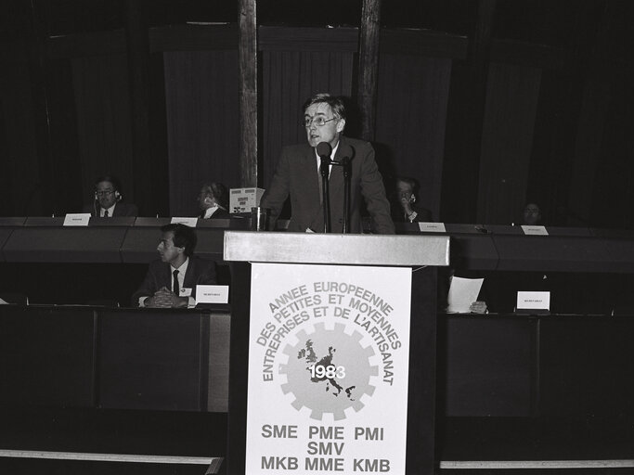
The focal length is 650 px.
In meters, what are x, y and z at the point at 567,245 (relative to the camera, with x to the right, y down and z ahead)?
(2.20, 0.07, 5.64)

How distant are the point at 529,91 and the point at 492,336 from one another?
579cm

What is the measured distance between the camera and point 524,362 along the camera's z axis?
3.16 m

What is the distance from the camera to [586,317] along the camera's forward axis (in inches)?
125

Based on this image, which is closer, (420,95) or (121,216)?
(121,216)

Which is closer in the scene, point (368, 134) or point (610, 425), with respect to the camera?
point (610, 425)

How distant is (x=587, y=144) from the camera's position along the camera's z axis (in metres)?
8.25

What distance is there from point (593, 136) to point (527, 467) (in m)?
6.56

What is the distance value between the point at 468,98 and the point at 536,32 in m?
1.26

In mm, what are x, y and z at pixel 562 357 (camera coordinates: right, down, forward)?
(1201, 589, 3147)

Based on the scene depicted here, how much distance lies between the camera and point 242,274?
1.57 meters

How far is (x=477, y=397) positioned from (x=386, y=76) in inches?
225

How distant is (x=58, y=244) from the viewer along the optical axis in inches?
217

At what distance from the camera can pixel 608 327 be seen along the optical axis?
3.18m

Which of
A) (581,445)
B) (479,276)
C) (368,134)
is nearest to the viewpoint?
(581,445)

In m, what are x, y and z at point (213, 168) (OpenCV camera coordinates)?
(-1.31, -0.88, 8.20)

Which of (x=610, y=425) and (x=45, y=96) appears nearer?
(x=610, y=425)

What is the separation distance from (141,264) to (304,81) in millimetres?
3593

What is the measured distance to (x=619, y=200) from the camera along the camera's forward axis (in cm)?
815

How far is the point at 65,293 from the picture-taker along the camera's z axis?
5.47 meters

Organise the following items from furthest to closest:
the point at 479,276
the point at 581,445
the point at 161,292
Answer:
the point at 479,276 → the point at 161,292 → the point at 581,445

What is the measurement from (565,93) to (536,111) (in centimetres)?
40

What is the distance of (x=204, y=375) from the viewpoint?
316cm
